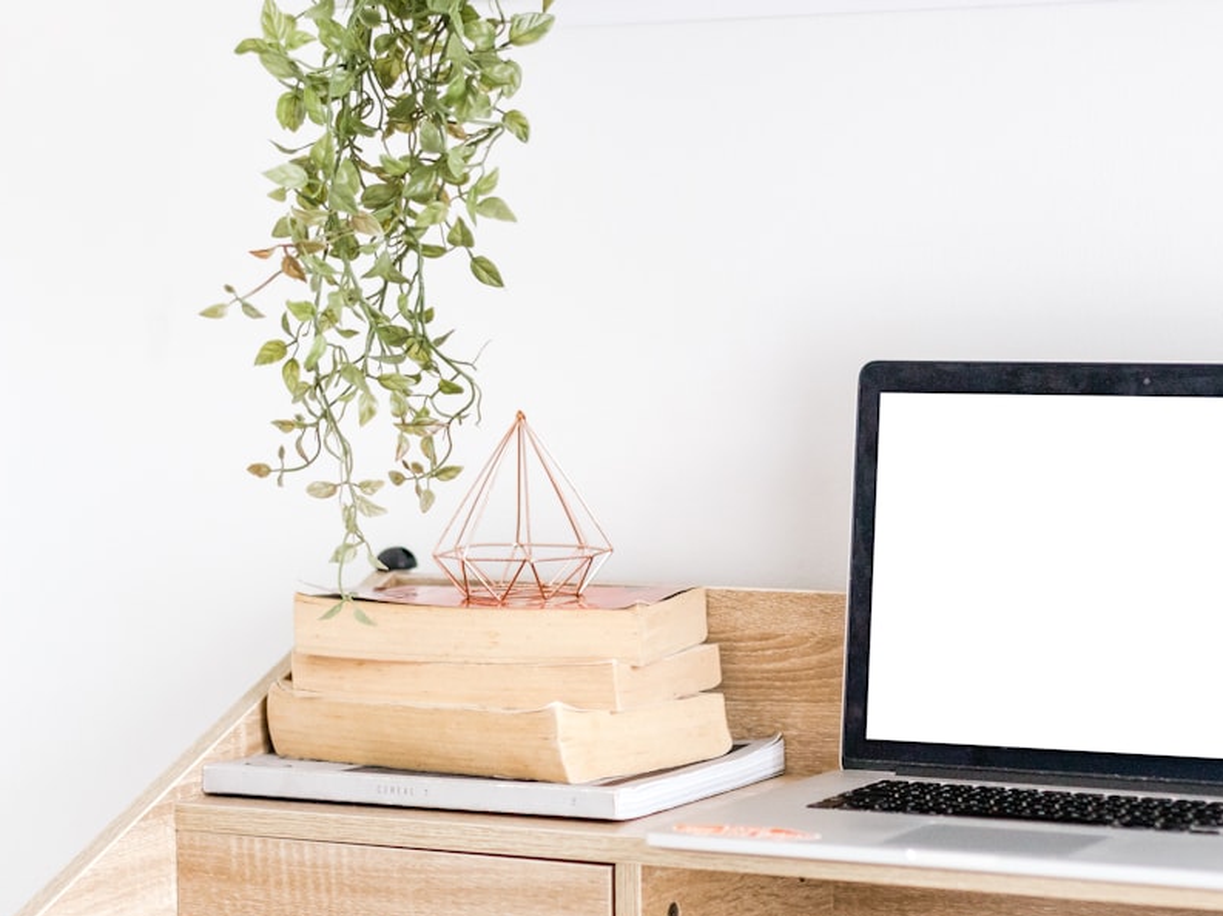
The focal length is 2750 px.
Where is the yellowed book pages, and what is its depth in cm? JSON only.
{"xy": [500, 734], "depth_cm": 139.7}
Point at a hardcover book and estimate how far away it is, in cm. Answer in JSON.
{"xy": [498, 791], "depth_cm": 138.2}
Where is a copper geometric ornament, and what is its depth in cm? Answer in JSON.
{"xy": [522, 531], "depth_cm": 163.6}
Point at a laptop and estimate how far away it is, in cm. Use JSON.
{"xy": [1134, 626], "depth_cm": 140.5}
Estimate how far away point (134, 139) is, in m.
1.71
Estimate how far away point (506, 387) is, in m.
1.64
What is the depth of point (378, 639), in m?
1.46
